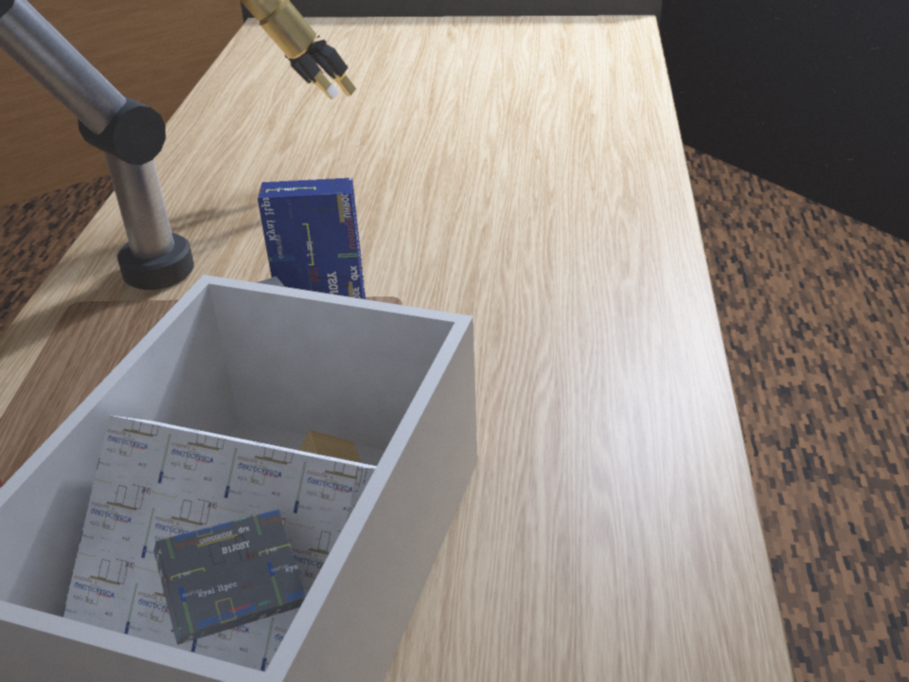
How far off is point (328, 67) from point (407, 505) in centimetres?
76.2

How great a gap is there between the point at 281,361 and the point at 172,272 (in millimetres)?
343

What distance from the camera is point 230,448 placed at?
72.7 cm

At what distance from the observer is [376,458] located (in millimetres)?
943

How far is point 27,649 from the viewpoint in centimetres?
61.1

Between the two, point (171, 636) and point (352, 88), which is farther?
point (352, 88)

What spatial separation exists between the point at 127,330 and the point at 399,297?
31.6cm

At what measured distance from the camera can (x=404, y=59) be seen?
179.4cm

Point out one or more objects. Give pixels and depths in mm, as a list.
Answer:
- box (228, 575): 656 mm

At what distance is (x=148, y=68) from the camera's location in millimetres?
3353

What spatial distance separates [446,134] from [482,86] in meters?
0.197

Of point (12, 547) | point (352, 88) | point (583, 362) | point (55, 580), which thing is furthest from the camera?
point (352, 88)

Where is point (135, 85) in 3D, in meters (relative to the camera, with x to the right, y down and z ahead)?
(-1.087, -0.871, 3.354)

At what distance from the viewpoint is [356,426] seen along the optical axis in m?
0.945

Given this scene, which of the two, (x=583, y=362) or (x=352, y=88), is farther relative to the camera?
(x=352, y=88)

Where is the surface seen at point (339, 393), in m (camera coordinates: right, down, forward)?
(-0.108, 0.049, 0.925)

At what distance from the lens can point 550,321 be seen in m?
1.119

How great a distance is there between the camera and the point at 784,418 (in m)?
2.288
